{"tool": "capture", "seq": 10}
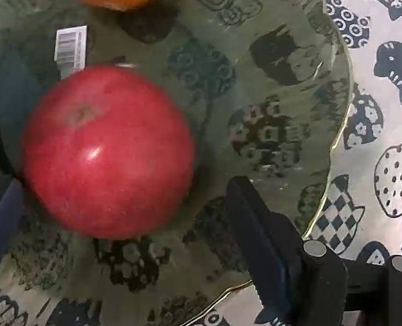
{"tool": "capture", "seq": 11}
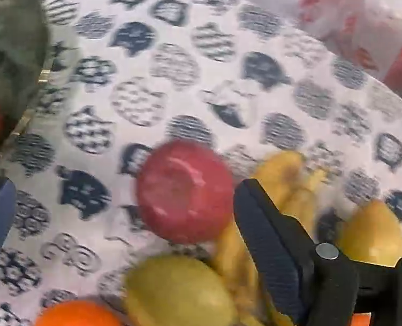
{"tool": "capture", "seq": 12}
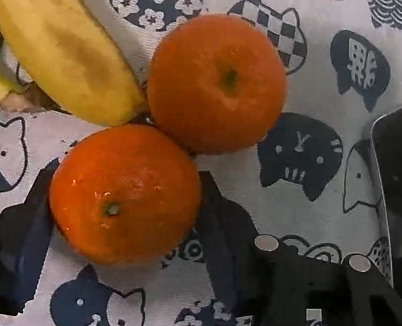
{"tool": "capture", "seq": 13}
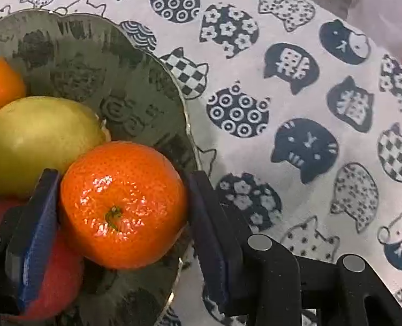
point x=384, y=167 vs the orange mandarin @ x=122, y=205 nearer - The orange mandarin @ x=122, y=205.
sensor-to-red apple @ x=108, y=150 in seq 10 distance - 10.4 cm.
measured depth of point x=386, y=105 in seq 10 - 16.3 cm.
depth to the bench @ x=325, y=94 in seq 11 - 29.2 cm.
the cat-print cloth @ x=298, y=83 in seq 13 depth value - 20.6 cm.
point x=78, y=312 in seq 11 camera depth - 19.7 cm.
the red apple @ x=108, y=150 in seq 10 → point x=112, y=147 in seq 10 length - 0.2 cm.
